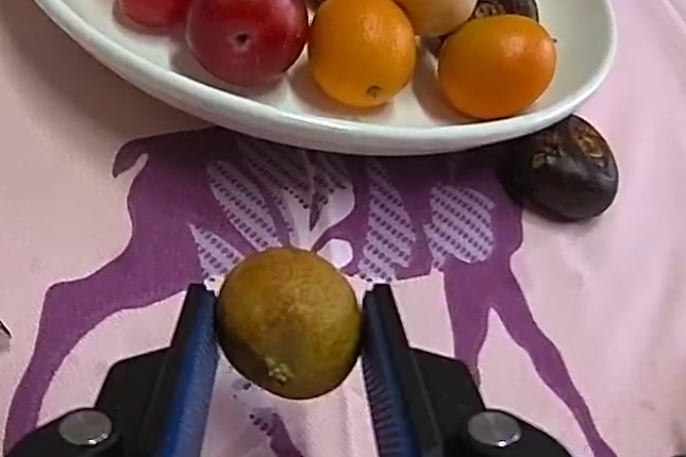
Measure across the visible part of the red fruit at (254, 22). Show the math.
Actual span ~ 3.7 cm
Edges: (186, 22), (307, 22)
Apparent span = 307 - 186 = 121 px
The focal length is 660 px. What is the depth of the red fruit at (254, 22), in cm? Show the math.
Distance = focal length * actual span / apparent span = 660 * 3.7 / 121 = 20.2 cm
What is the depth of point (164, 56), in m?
0.212
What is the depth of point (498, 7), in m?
0.232
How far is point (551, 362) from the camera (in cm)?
18.0
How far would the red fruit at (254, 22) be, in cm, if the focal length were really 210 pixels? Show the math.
Distance = focal length * actual span / apparent span = 210 * 3.7 / 121 = 6.4 cm
